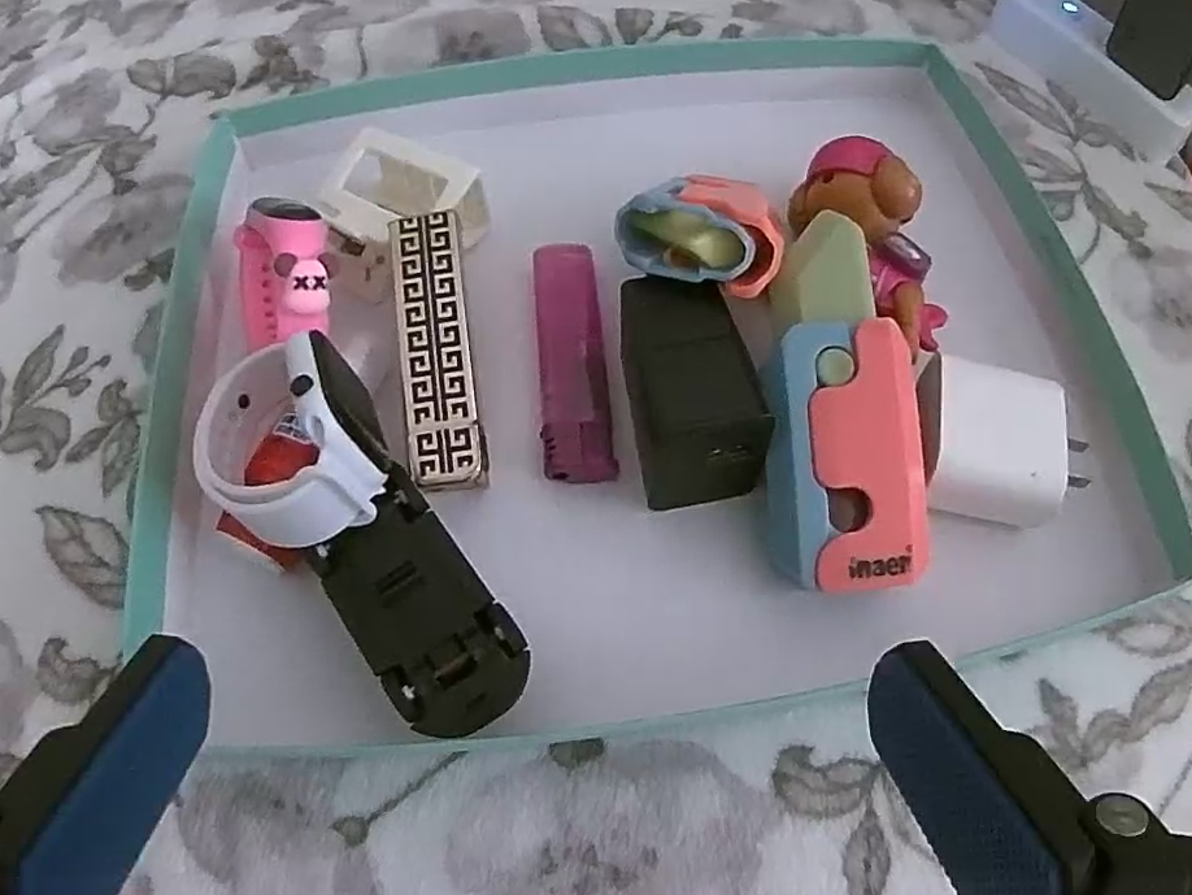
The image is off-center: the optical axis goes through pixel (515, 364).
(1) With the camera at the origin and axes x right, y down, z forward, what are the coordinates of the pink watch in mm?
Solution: (-66, -35, 209)
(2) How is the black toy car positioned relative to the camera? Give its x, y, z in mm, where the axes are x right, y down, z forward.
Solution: (-26, 49, 182)
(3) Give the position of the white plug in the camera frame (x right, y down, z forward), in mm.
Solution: (126, 13, 186)
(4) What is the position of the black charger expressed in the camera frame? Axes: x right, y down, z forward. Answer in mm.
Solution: (38, 0, 185)
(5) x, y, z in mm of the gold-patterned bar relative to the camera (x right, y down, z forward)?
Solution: (-26, -10, 216)
